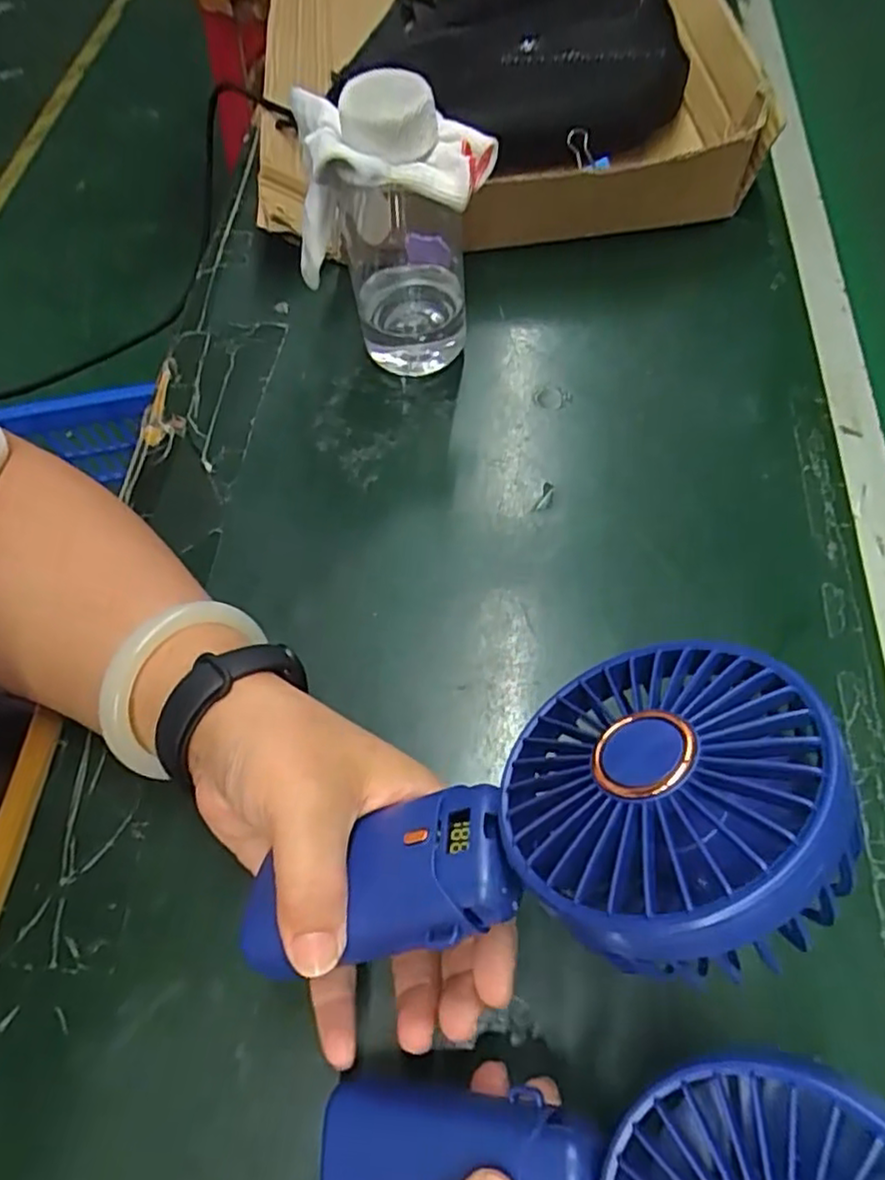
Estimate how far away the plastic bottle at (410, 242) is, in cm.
36.9
